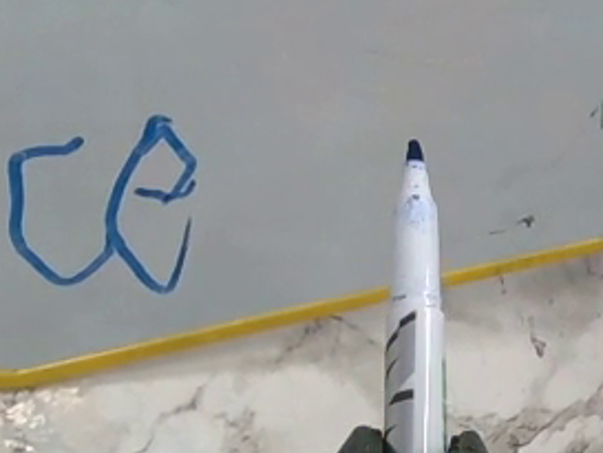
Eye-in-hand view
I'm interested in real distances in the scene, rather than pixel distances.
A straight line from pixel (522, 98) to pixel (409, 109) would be 0.034 metres long.
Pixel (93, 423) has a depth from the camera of 0.247 metres.
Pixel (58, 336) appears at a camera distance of 0.236 metres.
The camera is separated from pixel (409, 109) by 0.227 metres.
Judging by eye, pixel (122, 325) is 0.240 metres from the camera.
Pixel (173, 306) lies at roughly 0.242 metres from the camera.
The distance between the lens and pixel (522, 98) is 0.236 metres.
